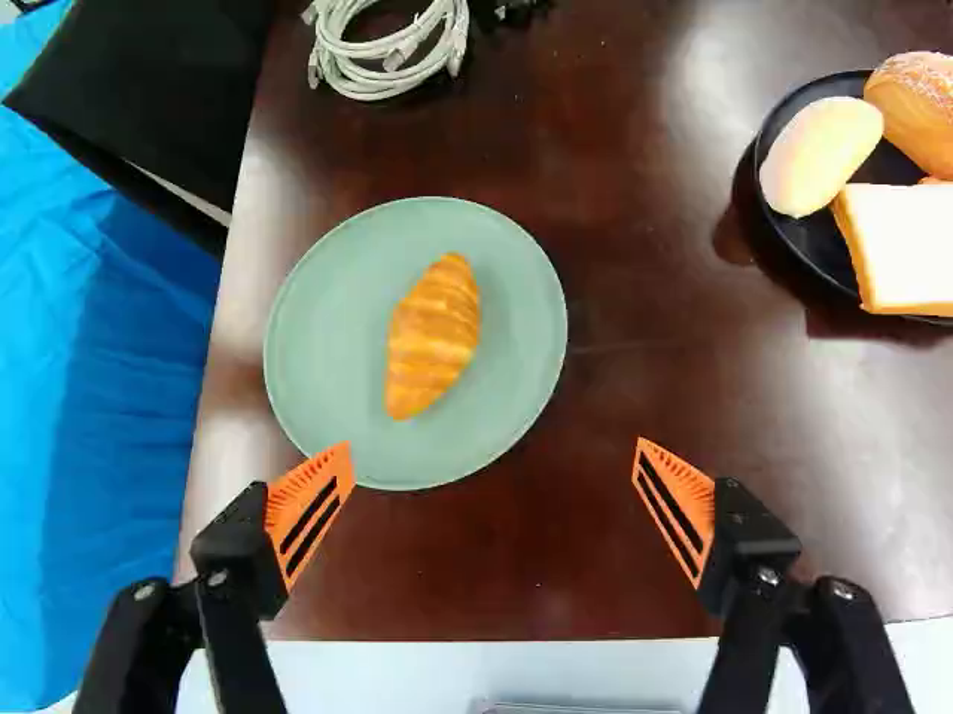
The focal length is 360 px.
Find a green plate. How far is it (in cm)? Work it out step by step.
Pixel: (316, 348)
Endpoints: (264, 343), (566, 343)
Span in the image = 566 − 264 = 302 px
True span ≈ 25.7 cm
Distance from the camera = focal length × true span / span in the image = 360 × 25.7 / 302 = 30.6 cm
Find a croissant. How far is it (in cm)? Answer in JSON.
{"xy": [434, 336], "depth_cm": 26.1}
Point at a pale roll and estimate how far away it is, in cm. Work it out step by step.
Pixel: (818, 155)
Endpoints: (773, 207), (860, 99)
Span in the image = √((860 − 773)² + (207 − 99)²) = 139 px
True span ≈ 10.1 cm
Distance from the camera = focal length × true span / span in the image = 360 × 10.1 / 139 = 26.2 cm
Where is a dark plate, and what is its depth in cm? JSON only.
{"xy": [818, 246], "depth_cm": 28.1}
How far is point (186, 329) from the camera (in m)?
0.811
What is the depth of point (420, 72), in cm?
37.0
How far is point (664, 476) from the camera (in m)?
0.149
